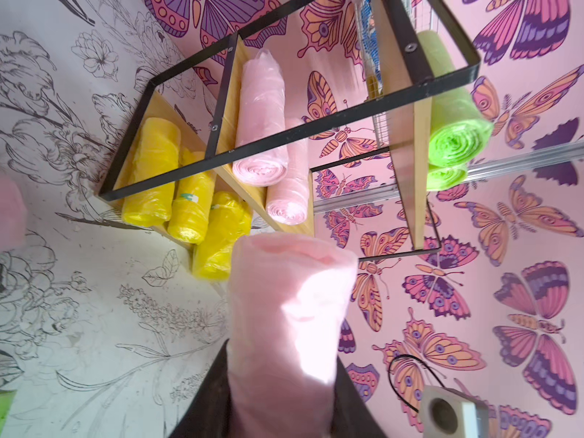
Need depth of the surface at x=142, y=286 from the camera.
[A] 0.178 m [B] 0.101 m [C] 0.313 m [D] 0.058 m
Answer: [C]
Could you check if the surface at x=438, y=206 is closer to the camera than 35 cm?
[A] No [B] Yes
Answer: [A]
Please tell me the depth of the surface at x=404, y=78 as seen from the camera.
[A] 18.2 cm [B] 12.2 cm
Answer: [A]
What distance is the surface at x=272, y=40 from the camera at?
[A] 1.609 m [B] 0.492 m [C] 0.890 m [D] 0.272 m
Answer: [B]
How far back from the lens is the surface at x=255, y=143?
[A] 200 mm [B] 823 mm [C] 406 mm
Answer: [A]
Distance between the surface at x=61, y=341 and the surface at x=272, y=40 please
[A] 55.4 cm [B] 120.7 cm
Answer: [A]
